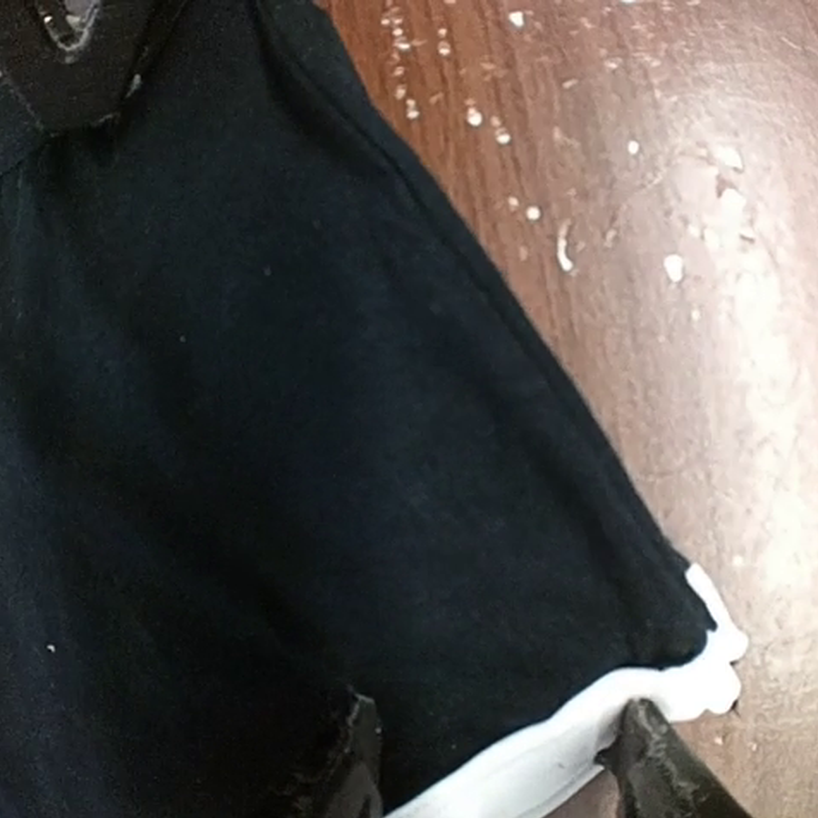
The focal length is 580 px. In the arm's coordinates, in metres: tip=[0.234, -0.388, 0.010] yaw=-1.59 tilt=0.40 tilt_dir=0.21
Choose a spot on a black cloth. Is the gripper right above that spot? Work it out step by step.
Black cloth: pixel (265, 459)
Going straight down, the gripper lands at: (499, 729)
Gap right in the picture ≈ -0.038 m
Gap up in the picture ≈ 0.048 m
Picture right, in the arm's axes = (cos(yaw), sin(yaw)) = (cos(-1.59), sin(-1.59)) = (-0.019, -1.000)
Picture up, in the arm's axes = (-sin(yaw), cos(yaw)) = (1.000, -0.019)
Move = gap right * picture right + gap up * picture up = -0.038 * (-0.019, -1.000) + 0.048 * (1.000, -0.019) = (0.049, 0.037) m
Goal = tip + move = (0.234, -0.388) + (0.049, 0.037) = (0.283, -0.351) m
Distance to move = sqrt(0.049^2 + 0.037^2) = 0.061 m
Lined up (within 0.02 m)? 0.061 >= 0.02, so no
